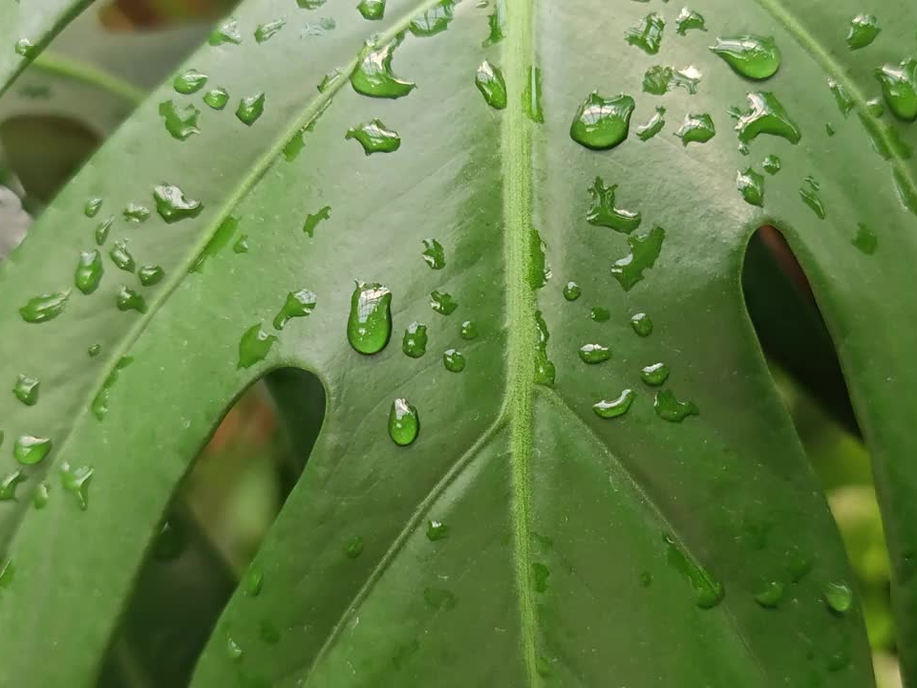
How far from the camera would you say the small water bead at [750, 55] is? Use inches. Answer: 5.5in
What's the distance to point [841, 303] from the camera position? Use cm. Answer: 13.5cm
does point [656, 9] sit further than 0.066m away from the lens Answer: Yep
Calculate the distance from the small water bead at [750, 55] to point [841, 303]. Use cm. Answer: 3.7cm
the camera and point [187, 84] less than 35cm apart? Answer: Yep
